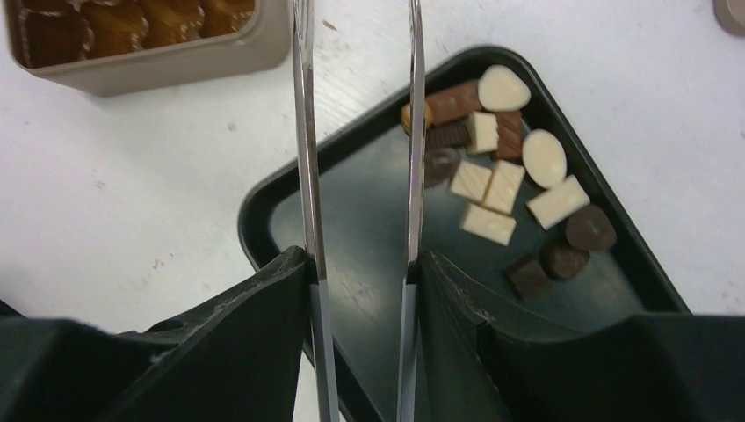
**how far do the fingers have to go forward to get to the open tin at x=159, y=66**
Looks like 0.170 m.

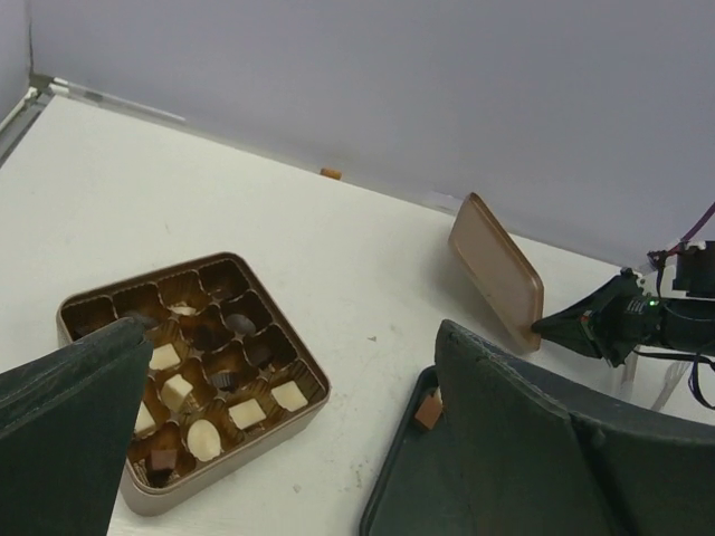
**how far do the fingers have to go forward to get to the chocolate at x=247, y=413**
Looks like 0.092 m.

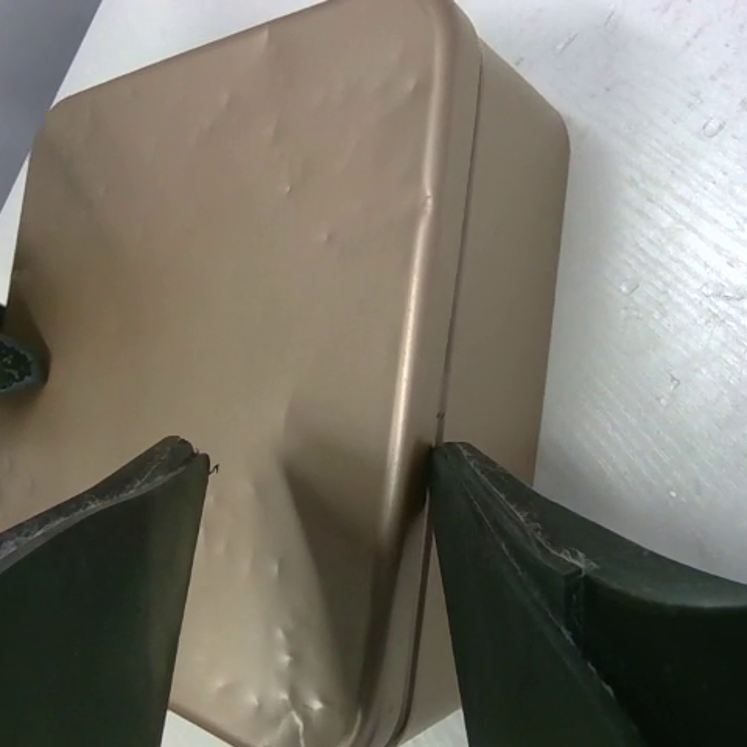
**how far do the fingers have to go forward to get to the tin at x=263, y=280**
Looks like 0.043 m.

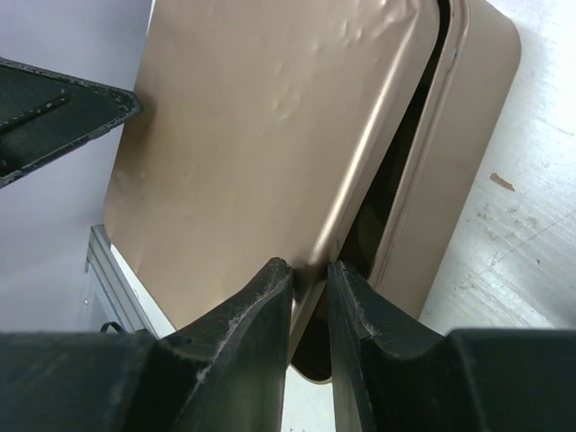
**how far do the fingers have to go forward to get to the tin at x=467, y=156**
Looks like 0.049 m.

